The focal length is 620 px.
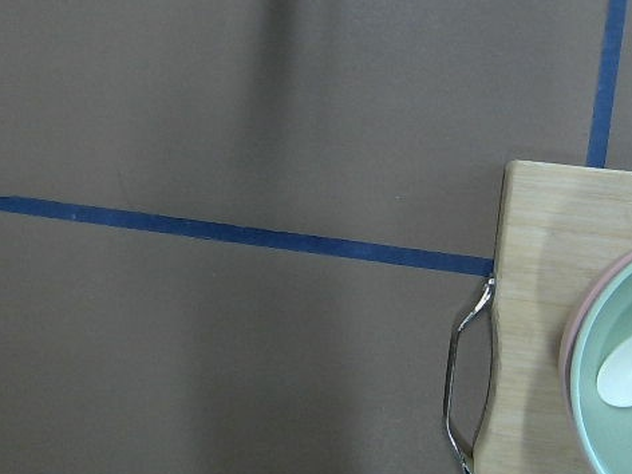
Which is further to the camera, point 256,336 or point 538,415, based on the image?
point 256,336

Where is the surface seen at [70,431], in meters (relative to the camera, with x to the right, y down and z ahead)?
(-0.141, 0.111, 0.368)

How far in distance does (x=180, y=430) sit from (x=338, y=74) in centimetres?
22.1

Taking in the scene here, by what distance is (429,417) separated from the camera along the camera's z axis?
34.7 centimetres

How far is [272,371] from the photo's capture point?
1.164 ft

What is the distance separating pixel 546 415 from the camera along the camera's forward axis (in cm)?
32.6

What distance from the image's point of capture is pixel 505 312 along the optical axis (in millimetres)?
326

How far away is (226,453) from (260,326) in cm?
7.4

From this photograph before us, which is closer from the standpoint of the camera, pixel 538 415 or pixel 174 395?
pixel 538 415

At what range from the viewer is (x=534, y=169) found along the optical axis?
1.052ft

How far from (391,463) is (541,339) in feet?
0.355

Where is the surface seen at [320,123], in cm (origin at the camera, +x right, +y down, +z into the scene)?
(0.3, -6.4, 34.6)

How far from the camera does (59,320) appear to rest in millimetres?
366

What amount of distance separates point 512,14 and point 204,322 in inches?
9.60

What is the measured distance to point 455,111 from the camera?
1.108ft

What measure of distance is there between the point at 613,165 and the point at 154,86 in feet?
0.854

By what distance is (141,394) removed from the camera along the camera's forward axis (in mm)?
363

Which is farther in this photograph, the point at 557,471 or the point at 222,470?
the point at 222,470

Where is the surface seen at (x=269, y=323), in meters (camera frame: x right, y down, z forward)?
(-0.026, 0.048, 0.354)

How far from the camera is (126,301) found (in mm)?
362

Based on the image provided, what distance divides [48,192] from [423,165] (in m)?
0.216
